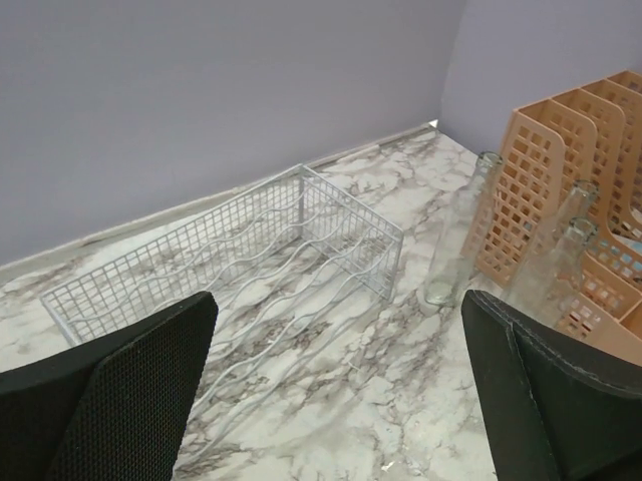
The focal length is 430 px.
the point at [344, 151] compared to the point at [80, 236], nearer: The point at [80, 236]
camera-to-point at [325, 58] distance: 803mm
lens-to-point at [463, 451] distance: 506mm
direct distance the point at [623, 85]–the point at [127, 437]: 892mm
the point at [344, 151] ↔ the point at [80, 236] distance: 534mm
